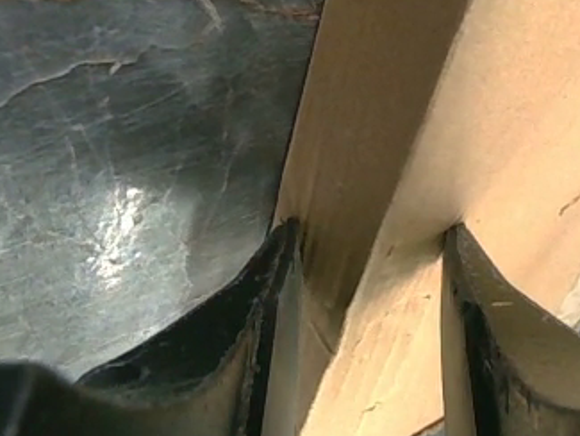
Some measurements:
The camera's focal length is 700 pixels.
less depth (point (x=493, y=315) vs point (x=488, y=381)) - Point (x=488, y=381).
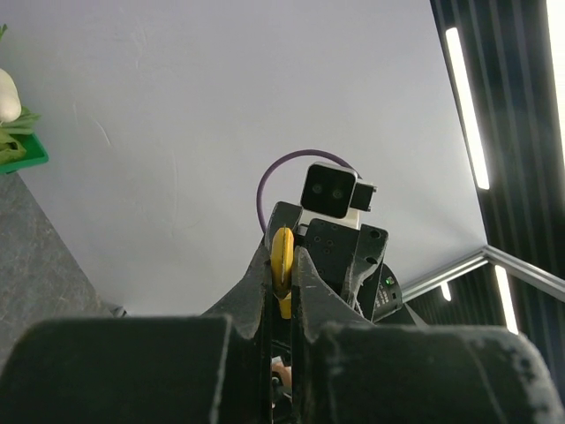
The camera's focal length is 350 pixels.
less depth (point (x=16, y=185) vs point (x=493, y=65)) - Point (x=16, y=185).
